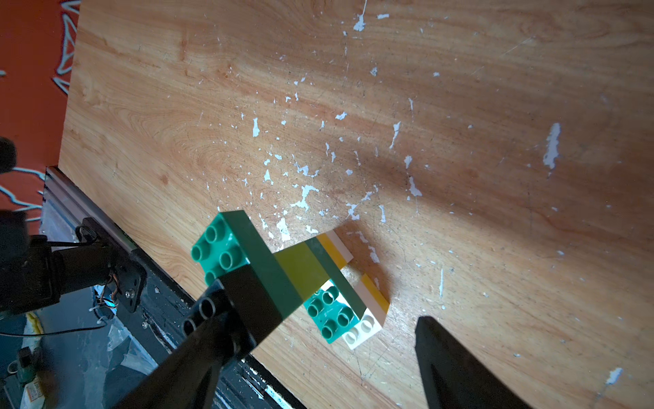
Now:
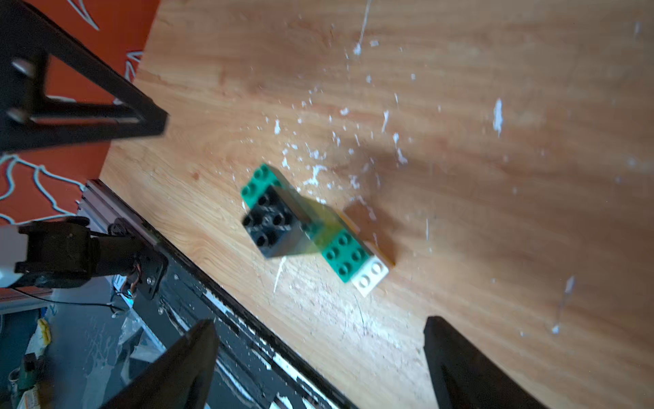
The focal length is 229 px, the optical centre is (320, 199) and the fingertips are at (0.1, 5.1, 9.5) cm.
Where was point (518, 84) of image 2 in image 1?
[589, 102]
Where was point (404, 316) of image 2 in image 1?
[406, 375]
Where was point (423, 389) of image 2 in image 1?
out of view
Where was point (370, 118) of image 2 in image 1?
[375, 129]
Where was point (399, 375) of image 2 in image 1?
out of view
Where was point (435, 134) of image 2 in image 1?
[461, 162]
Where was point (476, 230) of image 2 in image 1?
[502, 294]
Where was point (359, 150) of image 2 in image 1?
[359, 172]
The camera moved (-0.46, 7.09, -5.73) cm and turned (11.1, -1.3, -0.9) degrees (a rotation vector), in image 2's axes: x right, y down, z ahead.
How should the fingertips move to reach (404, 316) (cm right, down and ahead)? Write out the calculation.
Same point in image 1: (406, 375)
Lens distortion: small
With the camera's turn undone = (406, 375) rotated by (-11.1, 1.3, 0.9) degrees = (426, 463)
Parallax in y = 463 - 316 = 147 px
Pixels from centre = 463 - 199 = 264 px
Depth = (focal length × move down - pixels from centre × move ahead) / parallax = (229 × 7.09 - 264 × (-5.73)) / 147 = (1623.61 - (-1512.72)) / 147 = 3136.33 / 147 = 21.3 cm
Right of the camera ≈ 7.9 cm
Down from the camera ≈ 10.2 cm
Offset = (right, down, depth) - fingertips = (7.9, 10.2, 21.3) - (0.1, 5.1, 9.5) = (7.8, 5.1, 11.8) cm
Would the fingertips close on that exact spot? no
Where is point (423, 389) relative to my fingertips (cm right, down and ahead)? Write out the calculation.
Same point in image 1: out of view, so can't triangulate
Estimated depth ≈ 20.4 cm
Right of the camera ≈ 9.3 cm
Down from the camera ≈ 15.8 cm
Offset = (right, down, depth) - fingertips = (9.3, 15.8, 20.4) - (0.1, 5.1, 9.5) = (9.2, 10.7, 10.9) cm
Would the fingertips close on that exact spot? no
